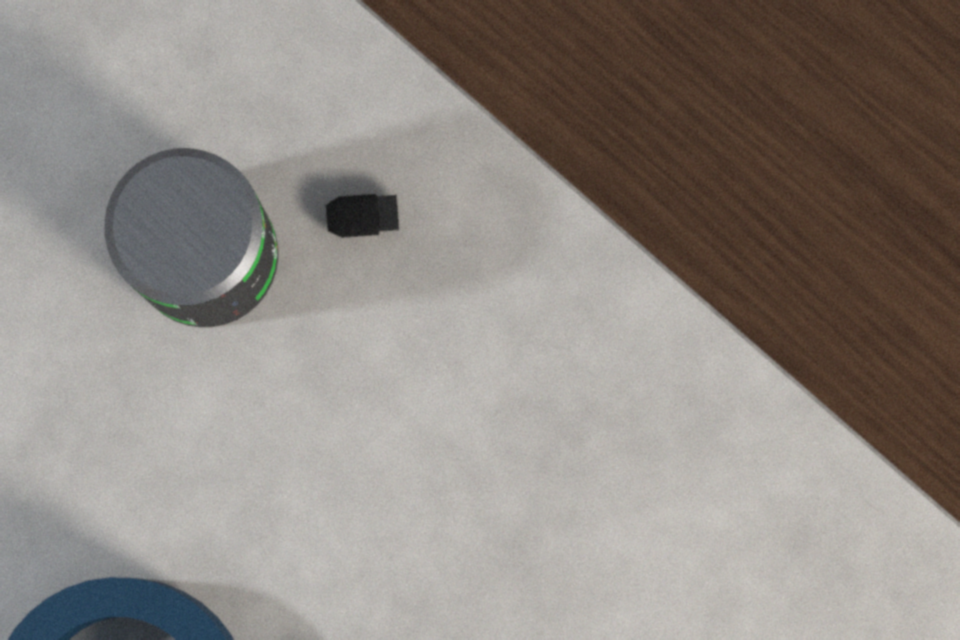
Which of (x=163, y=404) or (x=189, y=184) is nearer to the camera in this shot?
(x=189, y=184)

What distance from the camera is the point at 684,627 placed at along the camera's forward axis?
153.0 centimetres

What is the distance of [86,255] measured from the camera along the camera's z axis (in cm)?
154.4

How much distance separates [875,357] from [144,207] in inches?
37.41

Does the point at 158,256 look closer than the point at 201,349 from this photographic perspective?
Yes

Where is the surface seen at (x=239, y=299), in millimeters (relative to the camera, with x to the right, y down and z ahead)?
(-104, -9, 1473)

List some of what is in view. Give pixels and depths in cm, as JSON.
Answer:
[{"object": "can", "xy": [191, 237], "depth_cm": 142.2}]

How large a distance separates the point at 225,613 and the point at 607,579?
172mm

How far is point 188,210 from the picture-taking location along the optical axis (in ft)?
4.669

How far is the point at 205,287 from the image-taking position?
55.92 inches

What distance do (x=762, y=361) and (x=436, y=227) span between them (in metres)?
0.159

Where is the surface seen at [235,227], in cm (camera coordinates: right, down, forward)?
(-10.2, -3.8, 142.2)

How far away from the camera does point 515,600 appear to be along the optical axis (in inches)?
60.28

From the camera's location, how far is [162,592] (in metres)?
1.484

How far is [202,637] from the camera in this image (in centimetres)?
148.2

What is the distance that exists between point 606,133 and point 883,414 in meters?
0.263

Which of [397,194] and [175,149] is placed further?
[397,194]

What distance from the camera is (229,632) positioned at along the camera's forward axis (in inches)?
60.09
